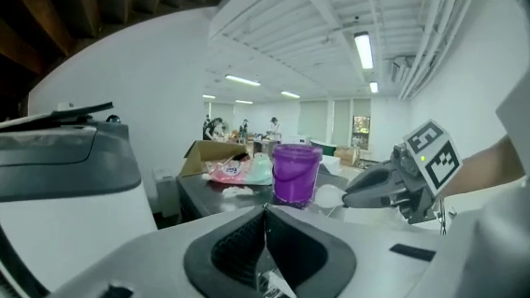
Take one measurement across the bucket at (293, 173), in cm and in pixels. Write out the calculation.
Actual span ≈ 13.8 cm
Edges: (273, 175), (317, 175)
Span in the image = 317 − 273 = 44 px
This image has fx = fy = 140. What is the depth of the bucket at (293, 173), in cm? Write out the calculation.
Distance = focal length × actual span ÷ span in the image = 140 × 13.8 ÷ 44 = 43.9 cm
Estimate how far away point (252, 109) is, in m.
5.721
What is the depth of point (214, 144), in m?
1.165
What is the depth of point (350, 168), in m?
4.016
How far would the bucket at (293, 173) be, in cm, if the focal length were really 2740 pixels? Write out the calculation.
Distance = focal length × actual span ÷ span in the image = 2740 × 13.8 ÷ 44 = 859.4 cm
